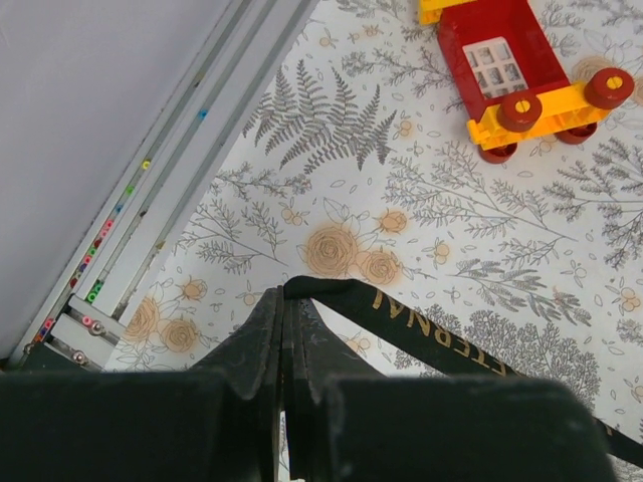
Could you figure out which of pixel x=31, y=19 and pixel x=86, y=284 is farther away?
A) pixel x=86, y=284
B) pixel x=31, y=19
A

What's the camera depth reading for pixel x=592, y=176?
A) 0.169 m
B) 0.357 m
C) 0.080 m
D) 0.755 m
B

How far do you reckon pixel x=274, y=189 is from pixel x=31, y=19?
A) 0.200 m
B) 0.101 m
A

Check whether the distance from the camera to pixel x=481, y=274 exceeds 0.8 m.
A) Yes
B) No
B

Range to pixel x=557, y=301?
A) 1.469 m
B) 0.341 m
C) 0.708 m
B

